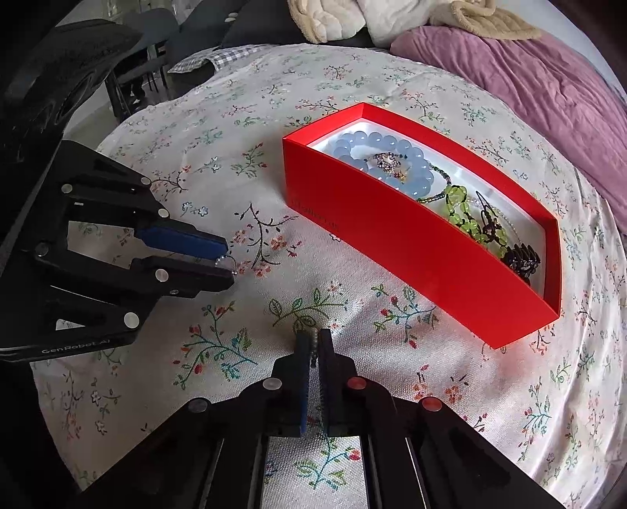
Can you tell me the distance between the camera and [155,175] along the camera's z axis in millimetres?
182

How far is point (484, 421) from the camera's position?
92mm

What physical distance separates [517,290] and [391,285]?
0.073 m

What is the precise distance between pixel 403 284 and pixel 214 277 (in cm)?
10.8

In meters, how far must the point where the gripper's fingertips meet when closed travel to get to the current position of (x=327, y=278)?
0.037

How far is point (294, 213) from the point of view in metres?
0.163

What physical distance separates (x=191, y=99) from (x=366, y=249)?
45.2 centimetres

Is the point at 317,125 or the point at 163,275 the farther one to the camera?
the point at 317,125

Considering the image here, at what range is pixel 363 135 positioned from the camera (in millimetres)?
152

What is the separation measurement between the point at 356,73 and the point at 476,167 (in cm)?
29.5

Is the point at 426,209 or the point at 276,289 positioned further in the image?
the point at 276,289

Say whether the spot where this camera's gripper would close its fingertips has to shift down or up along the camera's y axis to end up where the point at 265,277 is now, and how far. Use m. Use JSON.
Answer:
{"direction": "up", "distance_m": 0.036}

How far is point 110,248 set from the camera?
0.472 feet

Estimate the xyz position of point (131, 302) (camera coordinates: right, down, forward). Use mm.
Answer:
(-78, 11, 81)

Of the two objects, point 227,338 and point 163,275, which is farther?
point 227,338

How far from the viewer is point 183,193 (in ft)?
0.555

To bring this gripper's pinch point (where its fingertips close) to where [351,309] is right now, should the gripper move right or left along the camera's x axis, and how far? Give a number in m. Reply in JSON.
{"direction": "right", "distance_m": 0.019}

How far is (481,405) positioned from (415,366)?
1.99 inches

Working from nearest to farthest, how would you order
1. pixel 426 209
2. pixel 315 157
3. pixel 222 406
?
pixel 222 406, pixel 426 209, pixel 315 157

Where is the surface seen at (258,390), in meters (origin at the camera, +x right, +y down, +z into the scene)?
(-0.019, 0.039, 0.075)

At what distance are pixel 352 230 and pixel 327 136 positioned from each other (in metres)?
0.071

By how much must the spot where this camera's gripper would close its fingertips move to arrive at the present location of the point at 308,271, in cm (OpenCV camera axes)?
(-0.5, -3.9, 1.2)

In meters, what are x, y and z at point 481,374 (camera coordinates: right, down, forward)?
(0.097, 0.057, 0.106)

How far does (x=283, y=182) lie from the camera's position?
0.584ft

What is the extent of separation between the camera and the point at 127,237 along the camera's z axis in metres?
0.150

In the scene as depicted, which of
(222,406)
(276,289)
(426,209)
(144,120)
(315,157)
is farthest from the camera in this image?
(144,120)

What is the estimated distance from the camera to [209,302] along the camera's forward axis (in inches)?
5.20
